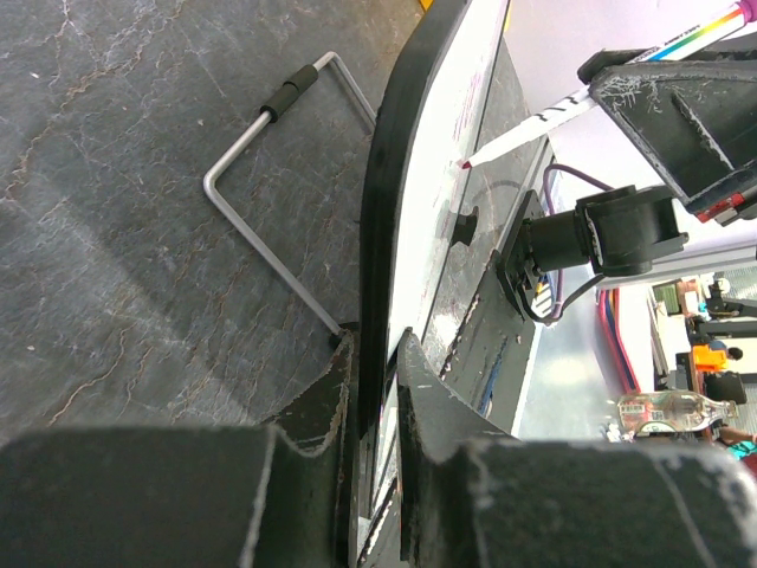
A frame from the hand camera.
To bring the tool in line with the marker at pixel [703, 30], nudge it right.
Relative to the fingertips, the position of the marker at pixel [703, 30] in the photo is higher.
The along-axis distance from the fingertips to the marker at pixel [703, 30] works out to 12.2 cm.
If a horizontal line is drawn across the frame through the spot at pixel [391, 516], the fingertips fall above it.
